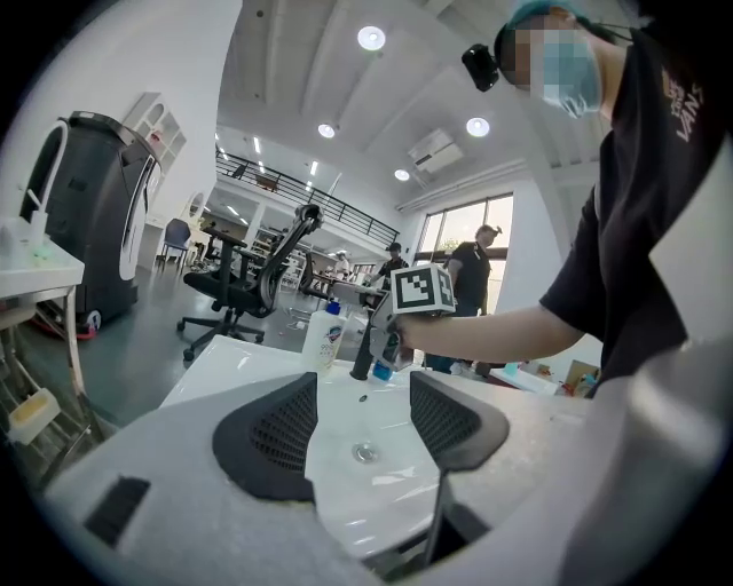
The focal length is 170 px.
Question: From the camera, how far is the bottle at (323, 340), in m? Answer in a sentence.
Answer: It's roughly 0.35 m from the lens.

Question: Out of the spot at pixel (511, 285) and the spot at pixel (340, 223), which one is the farther away? Tell me briefly.
Answer: Farther: the spot at pixel (340, 223)

Question: At what distance from the camera does the spot at pixel (449, 198) appear, in m? Answer in a sentence.
Answer: I'd estimate 5.19 m.

